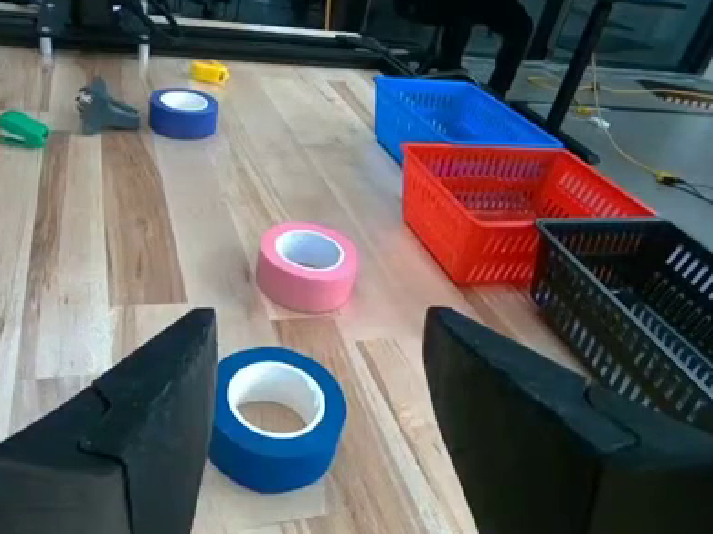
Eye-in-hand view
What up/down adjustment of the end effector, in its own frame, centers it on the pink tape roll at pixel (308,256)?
Down: 9.1 cm.

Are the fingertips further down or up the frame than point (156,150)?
Down.

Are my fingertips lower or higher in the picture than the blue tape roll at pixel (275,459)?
Higher.

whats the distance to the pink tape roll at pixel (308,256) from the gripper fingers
~26.0 cm.

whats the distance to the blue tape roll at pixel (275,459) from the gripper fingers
~15.0 cm.

